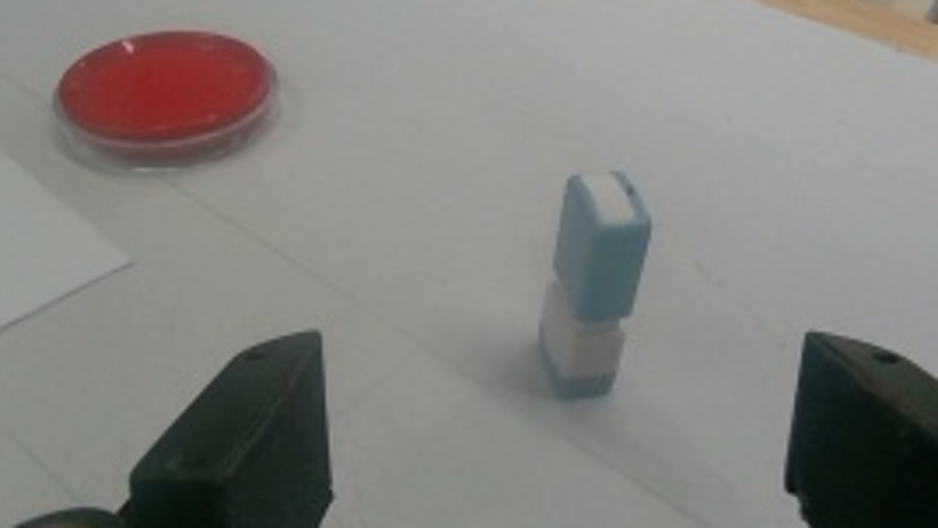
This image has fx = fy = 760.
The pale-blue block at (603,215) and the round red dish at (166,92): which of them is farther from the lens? round red dish
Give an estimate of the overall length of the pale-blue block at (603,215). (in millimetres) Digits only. 35
